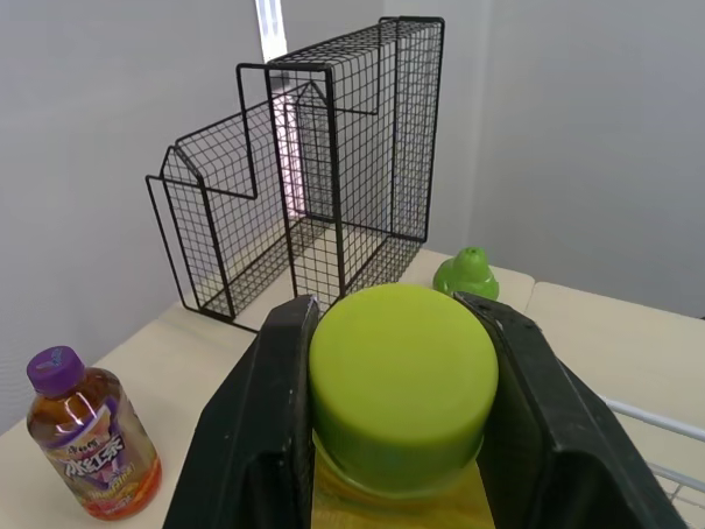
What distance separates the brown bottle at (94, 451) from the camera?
Approx. 31.4cm.
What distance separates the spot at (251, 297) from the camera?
Approx. 59.5cm.
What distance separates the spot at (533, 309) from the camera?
Approx. 55.1cm.
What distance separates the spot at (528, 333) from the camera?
Approx. 7.6cm.
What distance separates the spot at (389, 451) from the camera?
Approx. 6.6cm.
